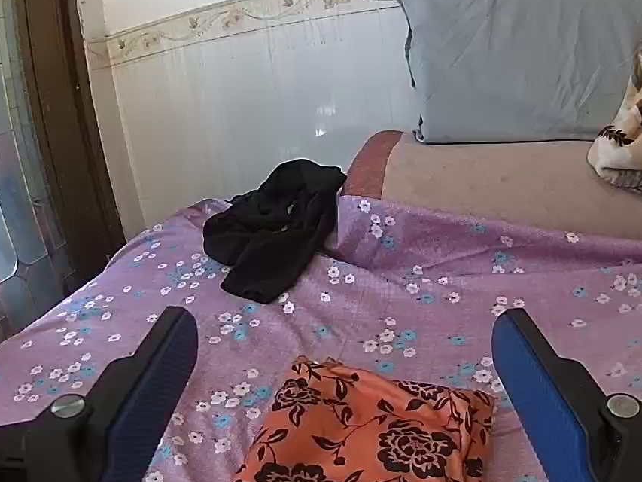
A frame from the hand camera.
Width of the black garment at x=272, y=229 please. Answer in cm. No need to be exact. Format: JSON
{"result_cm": 30}
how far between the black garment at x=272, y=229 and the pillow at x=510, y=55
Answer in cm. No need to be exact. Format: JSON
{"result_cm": 60}
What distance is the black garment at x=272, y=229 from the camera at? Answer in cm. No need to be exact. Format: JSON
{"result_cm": 94}
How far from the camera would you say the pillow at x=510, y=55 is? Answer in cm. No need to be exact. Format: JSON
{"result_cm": 87}
